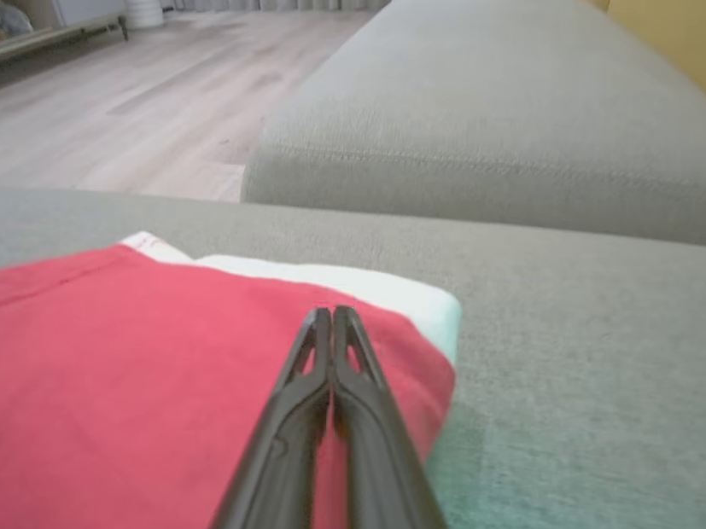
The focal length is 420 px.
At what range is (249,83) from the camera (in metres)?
1.771

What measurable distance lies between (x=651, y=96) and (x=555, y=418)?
506mm

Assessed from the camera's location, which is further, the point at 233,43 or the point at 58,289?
the point at 233,43

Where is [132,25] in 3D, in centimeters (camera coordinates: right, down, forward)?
(-143.5, -156.3, 270.2)

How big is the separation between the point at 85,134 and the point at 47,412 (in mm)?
1566

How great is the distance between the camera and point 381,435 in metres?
0.067

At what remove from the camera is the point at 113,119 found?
146.7 centimetres

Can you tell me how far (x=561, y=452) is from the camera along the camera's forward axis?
0.436ft

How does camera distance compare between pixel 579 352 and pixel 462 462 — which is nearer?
pixel 462 462

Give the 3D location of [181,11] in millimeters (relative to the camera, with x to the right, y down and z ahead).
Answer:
(-1365, -2014, 3334)

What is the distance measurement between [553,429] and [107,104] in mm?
1892

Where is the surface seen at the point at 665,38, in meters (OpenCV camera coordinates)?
(0.553, -0.400, 0.777)

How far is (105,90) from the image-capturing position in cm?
174.8

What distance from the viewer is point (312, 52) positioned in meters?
2.147

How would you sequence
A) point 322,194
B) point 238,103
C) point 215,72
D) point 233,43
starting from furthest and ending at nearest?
point 233,43, point 215,72, point 238,103, point 322,194

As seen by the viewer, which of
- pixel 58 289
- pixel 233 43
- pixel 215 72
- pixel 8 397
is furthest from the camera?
pixel 233 43

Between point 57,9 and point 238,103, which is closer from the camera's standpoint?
point 238,103

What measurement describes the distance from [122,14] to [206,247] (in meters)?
2.908

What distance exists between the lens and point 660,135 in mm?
422

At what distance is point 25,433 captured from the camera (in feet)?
0.357

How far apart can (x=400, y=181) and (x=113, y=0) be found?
2.757 meters

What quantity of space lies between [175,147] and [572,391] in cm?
134.0

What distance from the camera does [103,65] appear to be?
2070 mm
